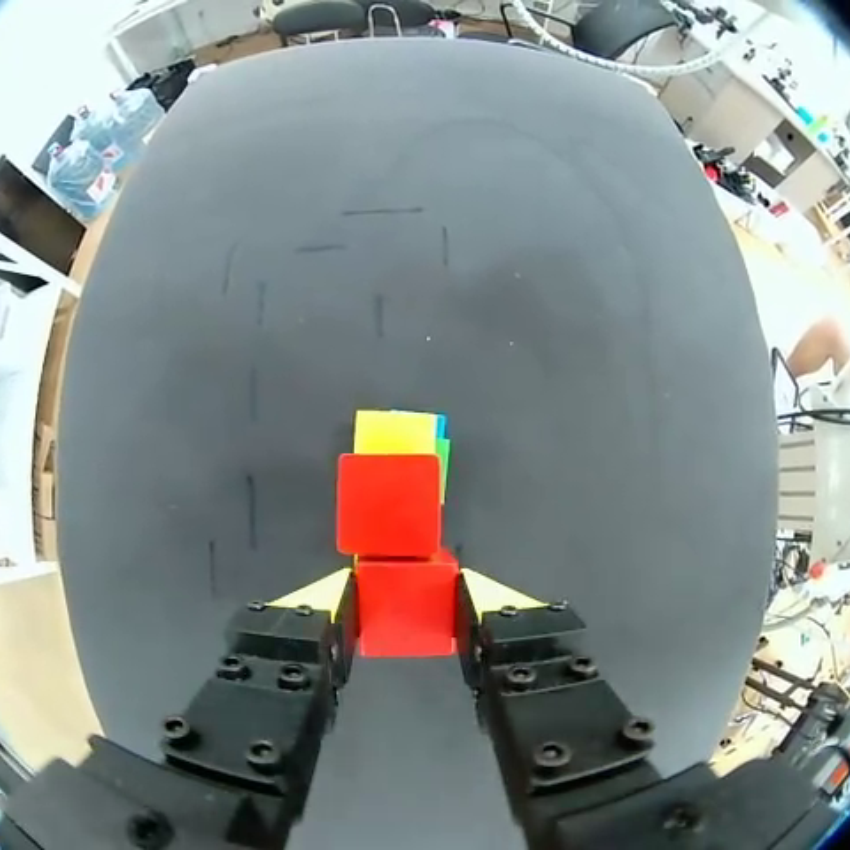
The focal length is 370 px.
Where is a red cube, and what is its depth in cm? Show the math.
Pixel: (390, 514)
Edges: (337, 505), (440, 505)
Size in pixels = 440 - 337 = 103 px
Physical size ≈ 3.0 cm
Depth = focal length × physical size / size in pixels = 370 × 3.0 / 103 = 10.8 cm
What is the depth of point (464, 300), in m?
0.237
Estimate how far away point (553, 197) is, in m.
0.249
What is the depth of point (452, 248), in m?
0.242
